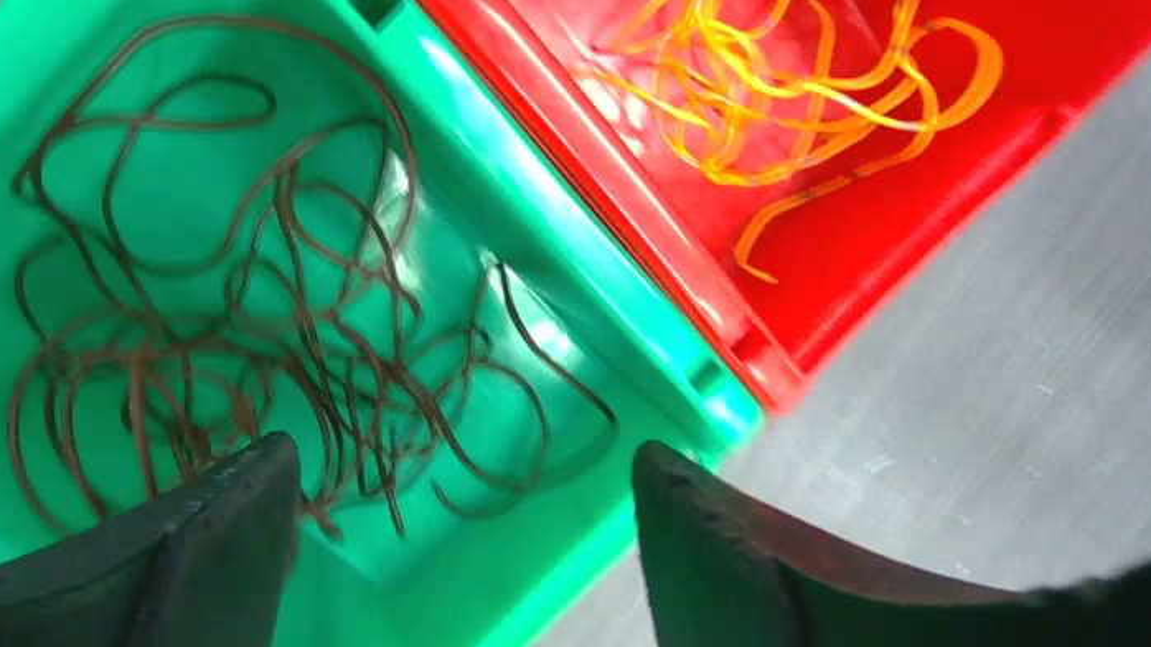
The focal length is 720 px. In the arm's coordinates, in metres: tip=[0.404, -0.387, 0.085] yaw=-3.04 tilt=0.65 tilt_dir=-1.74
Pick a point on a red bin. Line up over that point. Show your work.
Red bin: pixel (1074, 14)
Spot straight below the gripper: (425, 375)
Error right in the picture ~ 0.148 m
Error up in the picture ~ 0.092 m
Picture right, in the arm's axes = (cos(yaw), sin(yaw)) = (cos(-3.04), sin(-3.04)) = (-0.995, -0.101)
Picture up, in the arm's axes = (-sin(yaw), cos(yaw)) = (0.101, -0.995)
Move = error right * picture right + error up * picture up = 0.148 * (-0.995, -0.101) + 0.092 * (0.101, -0.995) = (-0.138, -0.106) m
Goal = tip + move = (0.404, -0.387) + (-0.138, -0.106) = (0.266, -0.493) m
Length of the move = sqrt((-0.138)**2 + (-0.106)**2) = 0.174 m
Lined up to begin with (within 0.02 m)? 0.174 >= 0.02, so no
